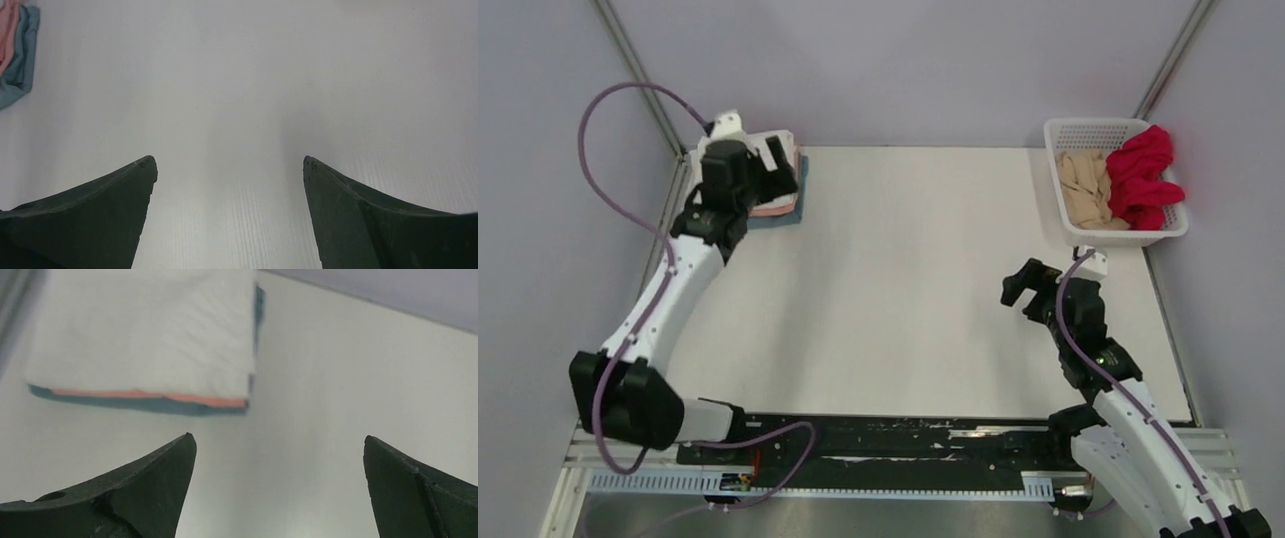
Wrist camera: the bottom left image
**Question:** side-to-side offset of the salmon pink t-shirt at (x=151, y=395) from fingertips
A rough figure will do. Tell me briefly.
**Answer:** For the salmon pink t-shirt at (x=151, y=395): 6 in left.

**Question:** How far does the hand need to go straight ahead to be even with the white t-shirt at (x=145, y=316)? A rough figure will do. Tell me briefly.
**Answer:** 9 in ahead.

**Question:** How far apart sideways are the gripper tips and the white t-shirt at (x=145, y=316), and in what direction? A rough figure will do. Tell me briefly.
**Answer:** Approximately 7 in left.

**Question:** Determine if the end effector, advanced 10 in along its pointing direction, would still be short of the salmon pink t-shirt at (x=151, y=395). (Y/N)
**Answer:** N.

